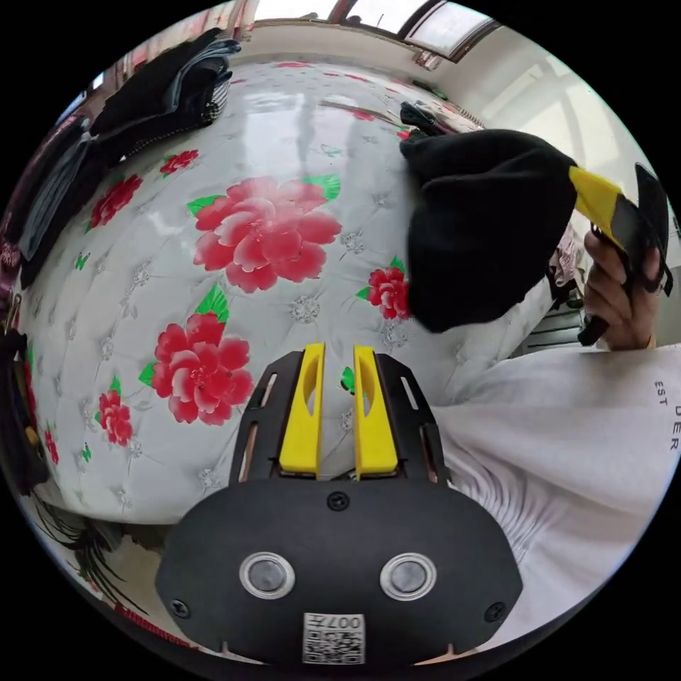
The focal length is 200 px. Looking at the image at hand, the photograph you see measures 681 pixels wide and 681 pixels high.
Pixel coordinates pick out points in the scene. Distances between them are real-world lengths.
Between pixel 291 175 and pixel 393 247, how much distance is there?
0.20 metres

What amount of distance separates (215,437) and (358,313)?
0.750 feet

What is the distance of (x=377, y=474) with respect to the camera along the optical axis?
0.202ft

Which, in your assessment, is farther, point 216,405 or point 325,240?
point 325,240

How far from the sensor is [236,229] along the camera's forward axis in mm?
216

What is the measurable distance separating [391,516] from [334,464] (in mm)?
209

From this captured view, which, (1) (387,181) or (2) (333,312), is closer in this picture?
(2) (333,312)

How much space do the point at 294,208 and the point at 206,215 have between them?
12.9cm

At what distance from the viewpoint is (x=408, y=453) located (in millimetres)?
64

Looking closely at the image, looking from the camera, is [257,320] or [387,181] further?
[387,181]

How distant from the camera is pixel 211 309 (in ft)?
0.66

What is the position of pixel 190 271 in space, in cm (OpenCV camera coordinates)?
(-19.2, -9.2, 19.6)

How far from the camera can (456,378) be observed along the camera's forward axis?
27.9cm

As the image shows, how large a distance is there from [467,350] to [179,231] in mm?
475

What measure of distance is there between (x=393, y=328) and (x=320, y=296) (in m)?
0.10

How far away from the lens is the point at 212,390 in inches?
7.64

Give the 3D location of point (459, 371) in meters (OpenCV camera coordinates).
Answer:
(0.182, 0.041, 0.282)

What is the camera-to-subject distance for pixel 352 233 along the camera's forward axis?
0.845 feet

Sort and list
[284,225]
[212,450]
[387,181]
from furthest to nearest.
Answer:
1. [387,181]
2. [284,225]
3. [212,450]

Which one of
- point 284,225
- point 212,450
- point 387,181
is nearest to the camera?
point 212,450

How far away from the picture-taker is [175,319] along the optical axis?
0.19 m

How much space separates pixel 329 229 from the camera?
0.817ft

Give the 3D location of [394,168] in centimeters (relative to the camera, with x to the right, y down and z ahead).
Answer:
(10.3, -36.0, 30.3)
